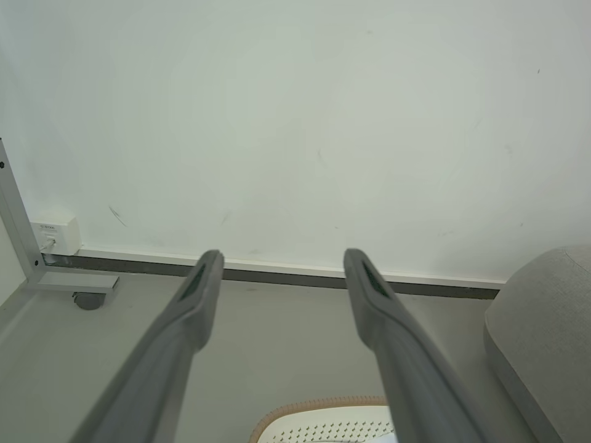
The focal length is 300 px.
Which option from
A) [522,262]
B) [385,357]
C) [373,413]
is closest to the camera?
[385,357]

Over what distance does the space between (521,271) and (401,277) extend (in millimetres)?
282

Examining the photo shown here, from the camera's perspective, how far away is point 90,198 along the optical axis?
0.669 meters

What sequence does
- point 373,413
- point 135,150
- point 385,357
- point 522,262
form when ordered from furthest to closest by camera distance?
point 522,262, point 135,150, point 373,413, point 385,357

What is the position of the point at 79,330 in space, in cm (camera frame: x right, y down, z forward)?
(-46.6, 23.6, 59.7)

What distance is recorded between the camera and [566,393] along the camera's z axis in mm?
463

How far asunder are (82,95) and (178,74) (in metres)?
0.201

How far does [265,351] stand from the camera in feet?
2.101

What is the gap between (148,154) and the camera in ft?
2.072

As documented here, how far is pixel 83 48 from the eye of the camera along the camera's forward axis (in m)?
0.530

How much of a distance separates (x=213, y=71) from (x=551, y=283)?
0.722 m

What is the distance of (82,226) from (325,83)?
2.150 feet

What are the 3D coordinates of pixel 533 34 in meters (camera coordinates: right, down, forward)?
(0.447, -0.352, 0.576)

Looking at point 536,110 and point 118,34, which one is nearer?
point 118,34

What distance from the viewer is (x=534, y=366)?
0.528m

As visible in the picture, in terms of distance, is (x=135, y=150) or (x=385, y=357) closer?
(x=385, y=357)

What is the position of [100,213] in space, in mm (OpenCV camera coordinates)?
(-470, -21, 689)

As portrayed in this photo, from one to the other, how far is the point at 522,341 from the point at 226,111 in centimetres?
72.0

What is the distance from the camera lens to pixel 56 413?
0.453m

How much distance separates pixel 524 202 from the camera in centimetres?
75.6

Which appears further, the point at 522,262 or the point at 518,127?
the point at 522,262

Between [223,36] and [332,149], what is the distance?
30.0cm

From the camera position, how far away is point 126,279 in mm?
746
